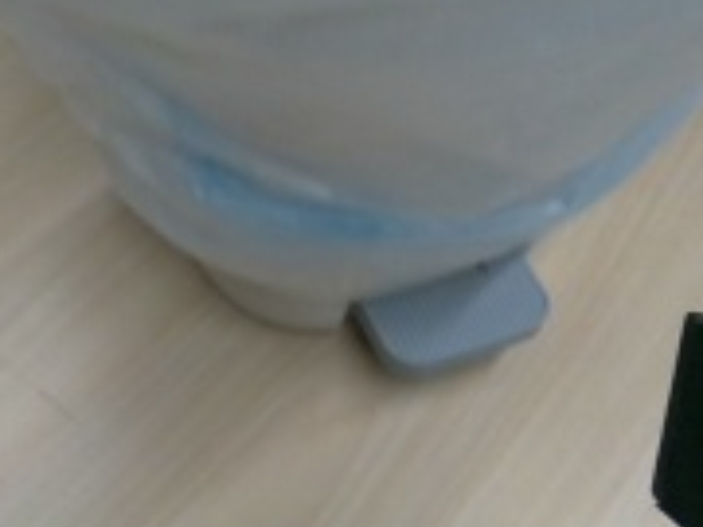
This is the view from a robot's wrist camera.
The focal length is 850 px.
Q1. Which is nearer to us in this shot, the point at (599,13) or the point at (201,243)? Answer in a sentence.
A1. The point at (599,13) is nearer.

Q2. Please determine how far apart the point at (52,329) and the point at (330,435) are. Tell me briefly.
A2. Best guess: 116 millimetres.

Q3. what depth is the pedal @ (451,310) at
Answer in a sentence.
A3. It's 316 millimetres away.

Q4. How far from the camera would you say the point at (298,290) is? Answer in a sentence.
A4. Its depth is about 295 millimetres.

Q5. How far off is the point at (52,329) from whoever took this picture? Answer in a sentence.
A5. Its depth is about 321 millimetres.

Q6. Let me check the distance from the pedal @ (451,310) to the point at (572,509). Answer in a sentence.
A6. The distance is about 83 millimetres.

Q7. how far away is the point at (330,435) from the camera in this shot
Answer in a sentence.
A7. The point at (330,435) sits about 315 millimetres away.

